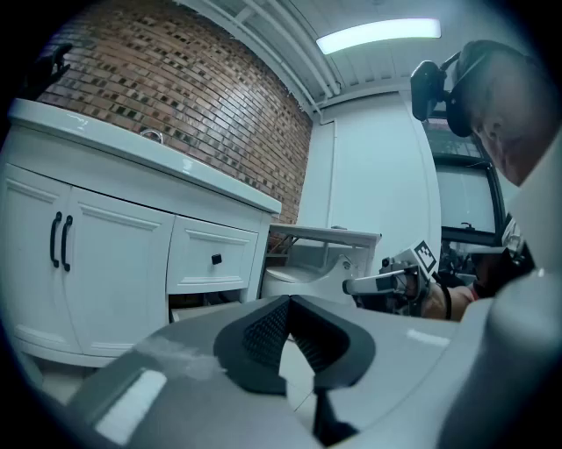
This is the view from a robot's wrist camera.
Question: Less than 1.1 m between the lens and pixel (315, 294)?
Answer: Yes.

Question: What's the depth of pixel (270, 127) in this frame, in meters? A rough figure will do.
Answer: Approx. 1.11 m.

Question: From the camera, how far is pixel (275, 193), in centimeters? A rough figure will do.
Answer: Approx. 122 cm.

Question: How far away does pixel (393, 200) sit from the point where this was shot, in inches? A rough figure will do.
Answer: Approx. 39 in.

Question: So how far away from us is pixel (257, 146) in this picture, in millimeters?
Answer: Approx. 1028 mm.

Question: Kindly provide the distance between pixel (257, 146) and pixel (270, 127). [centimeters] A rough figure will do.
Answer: Approx. 29 cm.

